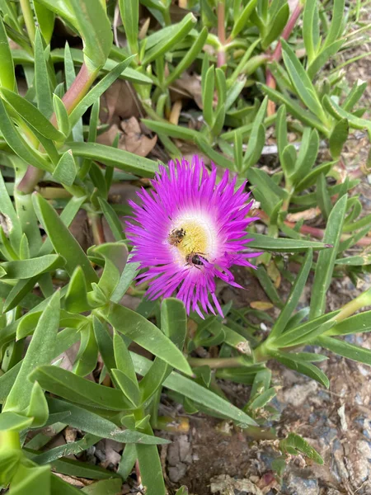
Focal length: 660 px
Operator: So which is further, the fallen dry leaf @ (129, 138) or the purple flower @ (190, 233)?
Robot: fallen dry leaf
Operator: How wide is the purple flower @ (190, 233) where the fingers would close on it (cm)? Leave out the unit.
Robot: 7
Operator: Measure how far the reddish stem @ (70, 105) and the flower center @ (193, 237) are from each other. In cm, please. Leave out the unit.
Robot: 9
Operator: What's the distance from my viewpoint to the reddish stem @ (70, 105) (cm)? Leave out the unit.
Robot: 32
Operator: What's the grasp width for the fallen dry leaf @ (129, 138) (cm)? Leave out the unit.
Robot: 2
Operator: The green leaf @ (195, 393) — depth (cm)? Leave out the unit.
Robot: 32
